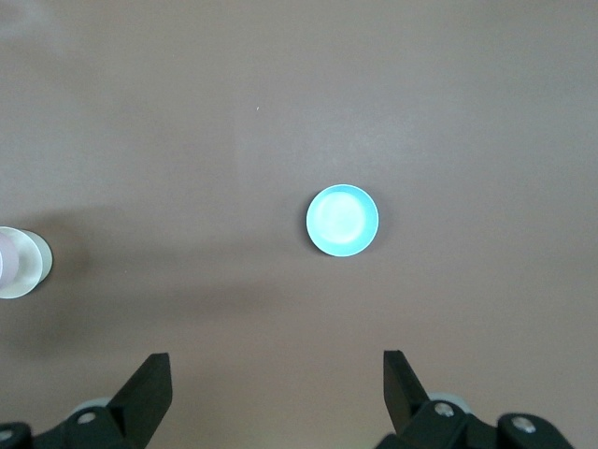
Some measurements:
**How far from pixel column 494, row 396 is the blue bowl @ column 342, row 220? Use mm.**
450 millimeters

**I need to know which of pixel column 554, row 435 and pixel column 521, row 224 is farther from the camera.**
Pixel column 521, row 224

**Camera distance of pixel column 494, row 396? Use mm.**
684 millimeters

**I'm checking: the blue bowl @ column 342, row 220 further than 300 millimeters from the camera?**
Yes

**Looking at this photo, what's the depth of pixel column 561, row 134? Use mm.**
625 millimeters

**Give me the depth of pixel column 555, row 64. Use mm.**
610 millimeters

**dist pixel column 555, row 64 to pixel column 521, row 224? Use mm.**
279 millimeters

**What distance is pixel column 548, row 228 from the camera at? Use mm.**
645 millimeters

